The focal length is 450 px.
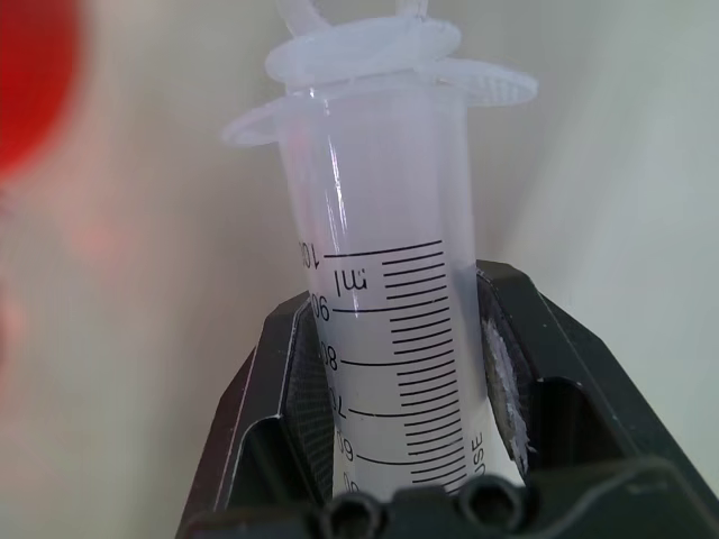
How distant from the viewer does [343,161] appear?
7.5 cm

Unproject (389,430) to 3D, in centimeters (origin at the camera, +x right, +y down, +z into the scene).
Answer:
(0.6, 3.0, 8.3)

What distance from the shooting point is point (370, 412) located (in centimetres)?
8.3

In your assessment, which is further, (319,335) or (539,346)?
(319,335)

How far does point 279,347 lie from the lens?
7.5 centimetres

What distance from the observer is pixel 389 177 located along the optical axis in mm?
75

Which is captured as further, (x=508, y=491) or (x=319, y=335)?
(x=319, y=335)

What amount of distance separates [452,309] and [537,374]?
0.021m

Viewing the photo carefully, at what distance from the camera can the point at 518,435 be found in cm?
6.9

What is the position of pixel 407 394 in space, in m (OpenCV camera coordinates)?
(0.010, 0.023, 0.080)

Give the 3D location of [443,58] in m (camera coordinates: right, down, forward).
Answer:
(0.015, -0.036, 0.075)

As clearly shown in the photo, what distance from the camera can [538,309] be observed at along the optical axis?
7.0 cm

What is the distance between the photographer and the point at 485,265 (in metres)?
0.086

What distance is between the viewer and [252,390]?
0.067m

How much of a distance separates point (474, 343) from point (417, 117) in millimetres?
42

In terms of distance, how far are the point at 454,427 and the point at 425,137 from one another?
0.174ft

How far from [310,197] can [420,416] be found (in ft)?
0.147

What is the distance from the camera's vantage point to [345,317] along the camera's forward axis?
80 mm

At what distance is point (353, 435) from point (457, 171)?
5.4 centimetres

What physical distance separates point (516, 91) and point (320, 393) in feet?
0.231

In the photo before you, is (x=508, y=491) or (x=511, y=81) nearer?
(x=508, y=491)
